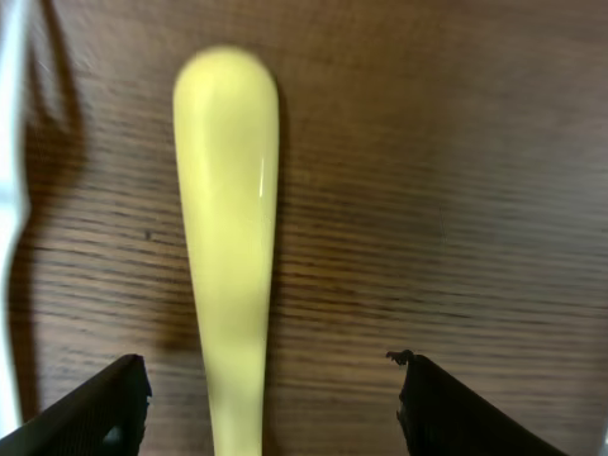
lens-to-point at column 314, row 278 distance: 107 mm
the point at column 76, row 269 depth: 96 mm
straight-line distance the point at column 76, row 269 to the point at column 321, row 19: 82 mm
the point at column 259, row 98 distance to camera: 88 mm
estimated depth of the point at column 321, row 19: 91 mm
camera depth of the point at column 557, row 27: 101 mm
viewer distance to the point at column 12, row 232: 89 mm
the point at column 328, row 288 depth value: 108 mm
